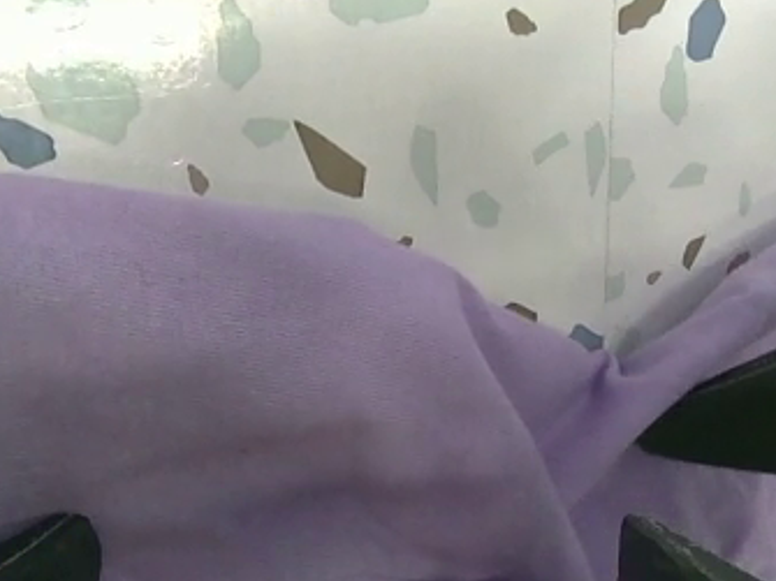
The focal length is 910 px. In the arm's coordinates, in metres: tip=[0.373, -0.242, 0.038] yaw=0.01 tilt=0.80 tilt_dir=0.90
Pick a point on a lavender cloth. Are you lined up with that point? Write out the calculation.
Lavender cloth: at (353, 480)
Spot straight below the gripper: (289, 492)
Gap right in the picture ≈ 0.013 m
Gap up in the picture ≈ 0.000 m
Picture right, in the arm's axes = (cos(yaw), sin(yaw)) = (cos(0.01), sin(0.01)) = (1.000, 0.010)
Picture up, in the arm's axes = (-sin(yaw), cos(yaw)) = (-0.010, 1.000)
Move = gap right × picture right + gap up × picture up = 0.013 × (1.000, 0.010) + 0.000 × (-0.010, 1.000) = (0.013, 0.000) m
New position = tip + move = (0.373, -0.242) + (0.013, 0.000) = (0.386, -0.242) m
Distance to move = √(0.013² + 0.000²) = 0.013 m
Lined up (within 0.02 m)? 0.013 < 0.02, so yes
